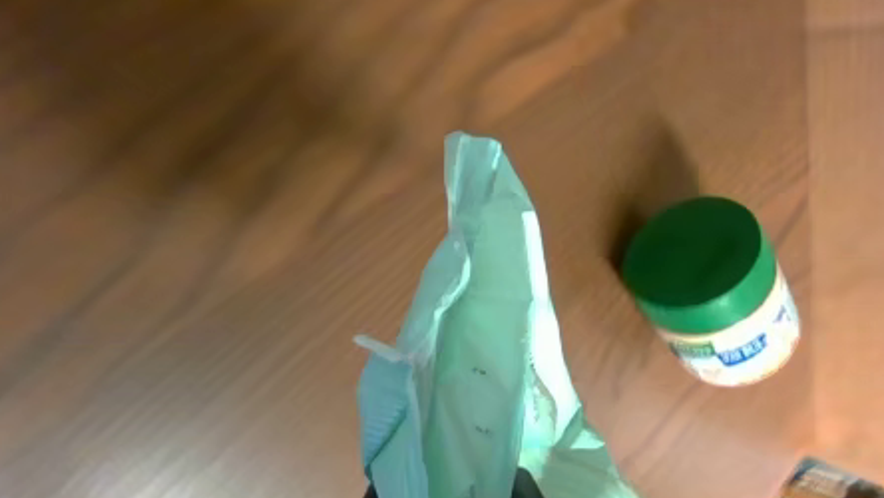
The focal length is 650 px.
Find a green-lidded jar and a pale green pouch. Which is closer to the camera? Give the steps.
Green-lidded jar: pixel (703, 275), depth ≈ 29.7 cm
Pale green pouch: pixel (472, 415), depth ≈ 8.6 cm
Depths: 8.6 < 29.7
Answer: pale green pouch
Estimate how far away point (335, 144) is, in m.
0.217
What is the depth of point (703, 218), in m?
0.311
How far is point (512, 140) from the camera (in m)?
0.268
